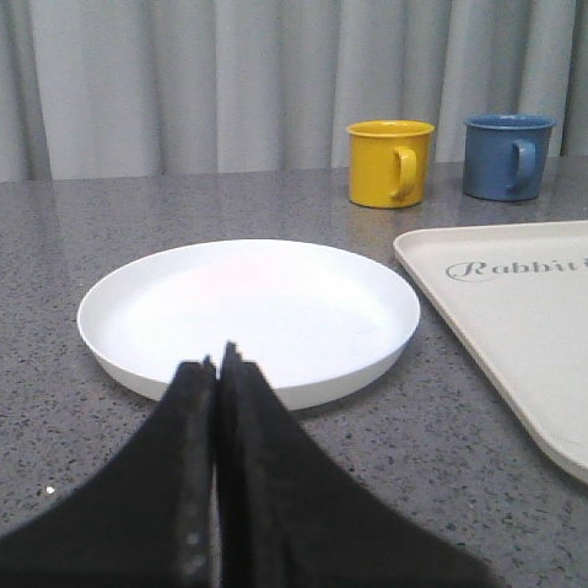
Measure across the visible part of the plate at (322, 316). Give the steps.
True span ~ 17.6 cm
Opposite edges: (79, 311), (412, 332)
Apparent span = sqrt((412 - 79)**2 + (332 - 311)**2) = 334 px
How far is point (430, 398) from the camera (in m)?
0.273
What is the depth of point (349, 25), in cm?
65.4
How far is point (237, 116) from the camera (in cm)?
68.9
